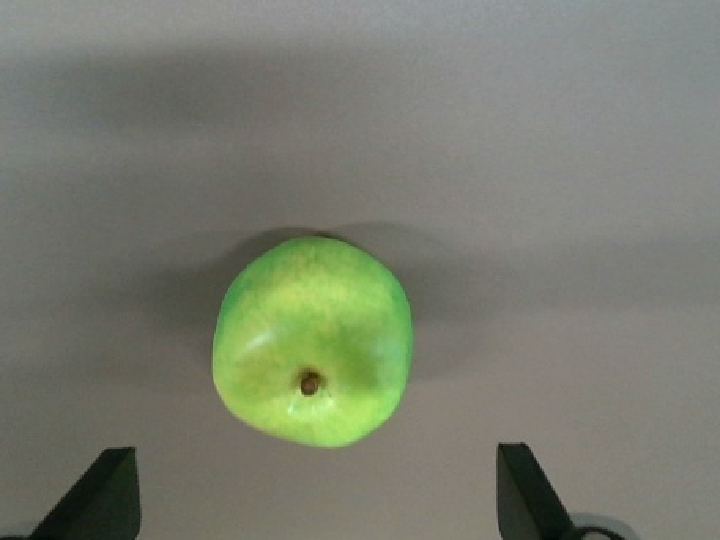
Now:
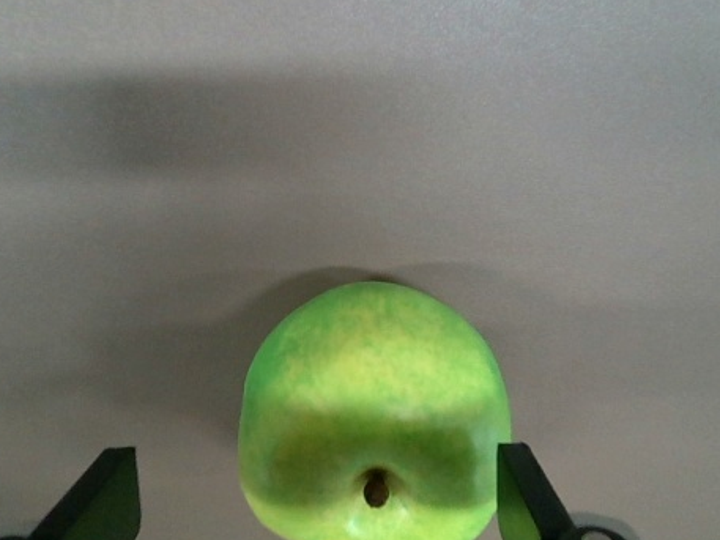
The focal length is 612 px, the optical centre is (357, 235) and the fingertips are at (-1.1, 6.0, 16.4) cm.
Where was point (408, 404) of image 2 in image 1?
[325, 320]
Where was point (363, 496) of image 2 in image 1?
[299, 388]
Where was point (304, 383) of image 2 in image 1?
[254, 307]
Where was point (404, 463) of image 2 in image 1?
[325, 362]
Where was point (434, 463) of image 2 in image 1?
[345, 362]
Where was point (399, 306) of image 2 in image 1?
[325, 253]
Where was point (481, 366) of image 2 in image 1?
[383, 294]
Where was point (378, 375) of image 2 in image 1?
[304, 300]
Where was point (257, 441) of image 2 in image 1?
[223, 350]
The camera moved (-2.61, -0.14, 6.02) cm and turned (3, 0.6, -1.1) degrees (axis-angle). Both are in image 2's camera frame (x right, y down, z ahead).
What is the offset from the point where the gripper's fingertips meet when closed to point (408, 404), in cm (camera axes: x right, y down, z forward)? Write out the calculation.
In image 1: (325, 320)
Lens distortion: small
With the camera's turn undone = (325, 320) rotated by (-3, -0.6, 1.1) degrees = (316, 352)
Disparity in x = 316 - 408 = -92 px
Pixels from centre = 316 - 357 = -41 px
Depth = (focal length × move right - pixels from centre × move ahead) / disparity = (612 × (-2.61) - (-41) × 6.02) / (-92) = (-1597.32 - (-246.82)) / (-92) = -1350.5 / (-92) = 14.7 cm
Right of the camera = (x - centre x) × depth / focal length = (408 - 357) × 14.7 / 612 = 1.2 cm
Down from the camera = (y - centre y) × depth / focal length = (404 - 235) × 14.7 / 612 = 4.1 cm
Offset = (right, down, depth) - fingertips = (1.2, 4.1, 14.7) - (-1.1, 6.0, 16.4) = (2.3, -1.9, -1.7) cm
Is that point where the fingertips would close? no
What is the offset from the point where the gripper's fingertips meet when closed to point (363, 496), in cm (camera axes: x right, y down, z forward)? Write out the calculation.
In image 1: (299, 388)
Lens distortion: small
With the camera's turn undone = (299, 388) rotated by (-3, -0.6, 1.1) degrees = (288, 421)
Disparity in x = 288 - 363 = -75 px
Pixels from centre = 288 - 357 = -69 px
Depth = (focal length × move right - pixels from centre × move ahead) / disparity = (612 × (-2.61) - (-69) × 6.02) / (-75) = (-1597.32 - (-415.38)) / (-75) = -1181.94 / (-75) = 15.8 cm
Right of the camera = (x - centre x) × depth / focal length = (363 - 357) × 15.8 / 612 = 0.2 cm
Down from the camera = (y - centre y) × depth / focal length = (496 - 235) × 15.8 / 612 = 6.7 cm
Offset = (right, down, depth) - fingertips = (0.2, 6.7, 15.8) - (-1.1, 6.0, 16.4) = (1.3, 0.7, -0.6) cm
Is that point where the fingertips would close? yes
